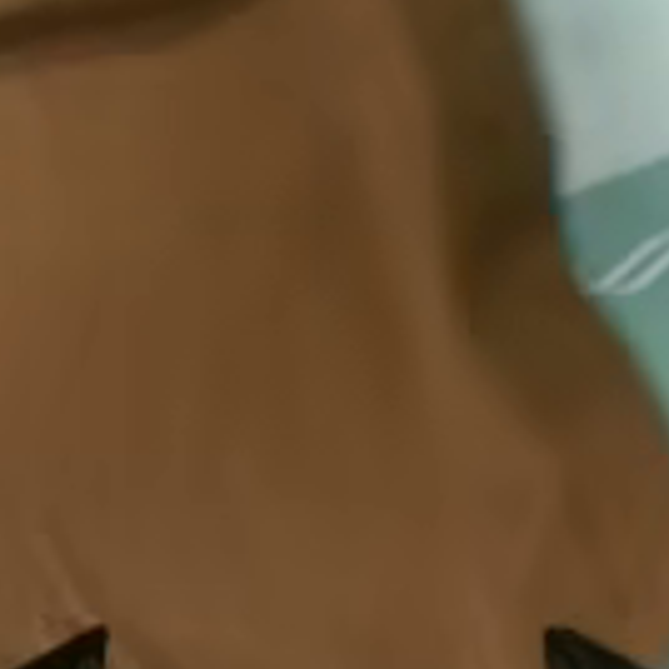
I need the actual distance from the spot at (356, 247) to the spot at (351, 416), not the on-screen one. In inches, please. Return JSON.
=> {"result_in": 1.8}
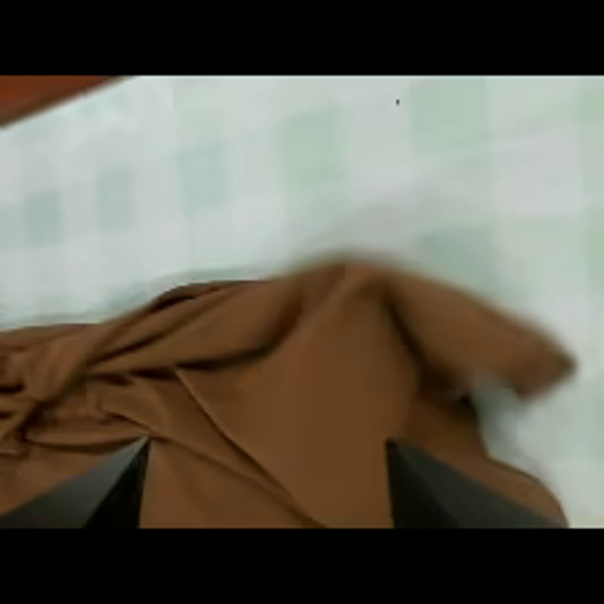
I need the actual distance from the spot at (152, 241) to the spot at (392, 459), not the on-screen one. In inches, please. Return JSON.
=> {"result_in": 11.3}
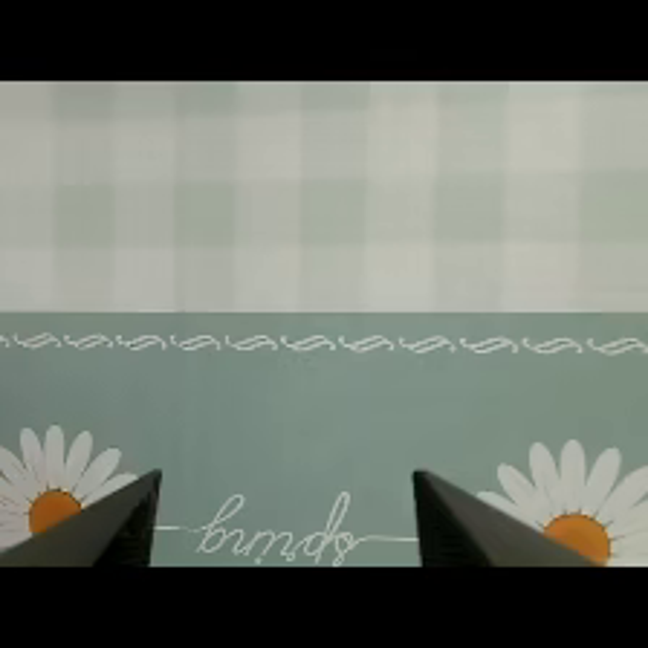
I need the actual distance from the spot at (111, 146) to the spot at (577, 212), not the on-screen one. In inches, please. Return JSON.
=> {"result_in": 11.5}
